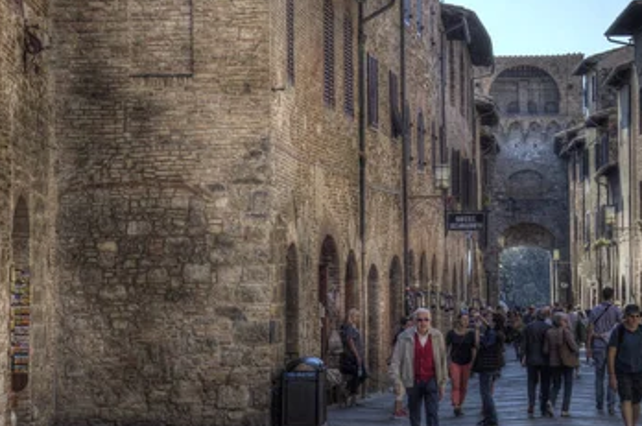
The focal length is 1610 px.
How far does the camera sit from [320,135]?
72.9ft

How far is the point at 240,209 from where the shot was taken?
60.4 ft

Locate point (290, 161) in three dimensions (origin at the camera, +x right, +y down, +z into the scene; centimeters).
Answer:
(-37, -63, 1974)

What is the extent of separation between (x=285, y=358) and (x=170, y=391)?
1710mm

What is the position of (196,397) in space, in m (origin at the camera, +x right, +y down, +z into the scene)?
(-1.41, 2.10, 18.34)

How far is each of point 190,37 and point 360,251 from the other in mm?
7920

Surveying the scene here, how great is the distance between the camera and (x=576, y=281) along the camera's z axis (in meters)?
67.6

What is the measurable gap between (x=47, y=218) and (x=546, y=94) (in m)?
59.3

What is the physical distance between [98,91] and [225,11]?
172 cm

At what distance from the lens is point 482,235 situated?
2301 inches

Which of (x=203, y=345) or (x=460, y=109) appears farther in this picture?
(x=460, y=109)

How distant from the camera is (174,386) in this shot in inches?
725

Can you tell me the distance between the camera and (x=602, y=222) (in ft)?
180

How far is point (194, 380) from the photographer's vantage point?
1838 cm

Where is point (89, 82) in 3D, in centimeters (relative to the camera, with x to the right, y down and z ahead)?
(-266, -150, 1864)

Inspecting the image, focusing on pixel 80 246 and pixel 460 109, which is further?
pixel 460 109

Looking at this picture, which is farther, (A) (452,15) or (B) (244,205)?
(A) (452,15)

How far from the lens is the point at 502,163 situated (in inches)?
2856

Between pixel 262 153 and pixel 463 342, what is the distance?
369 cm

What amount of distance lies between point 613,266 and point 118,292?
36.0m

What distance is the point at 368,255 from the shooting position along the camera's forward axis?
26431 millimetres
